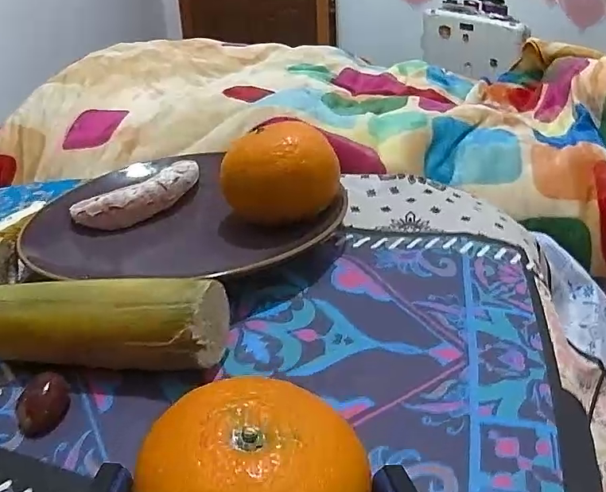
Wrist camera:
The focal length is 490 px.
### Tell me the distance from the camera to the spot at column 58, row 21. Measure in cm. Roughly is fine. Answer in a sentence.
The camera is 172 cm from the spot at column 58, row 21.

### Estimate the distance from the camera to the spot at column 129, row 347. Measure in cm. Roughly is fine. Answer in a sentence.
I'd say 17 cm.

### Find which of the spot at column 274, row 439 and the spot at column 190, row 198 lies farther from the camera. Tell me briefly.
Farther: the spot at column 190, row 198

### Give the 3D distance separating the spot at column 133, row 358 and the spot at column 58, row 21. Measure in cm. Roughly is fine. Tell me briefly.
206 cm or so.

